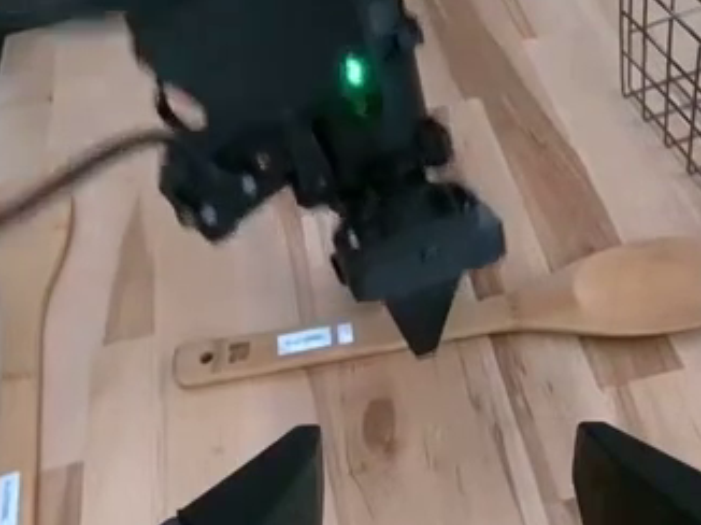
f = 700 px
The white sticker at <9, 480> lies roughly 0.327 meters from the fingertips.
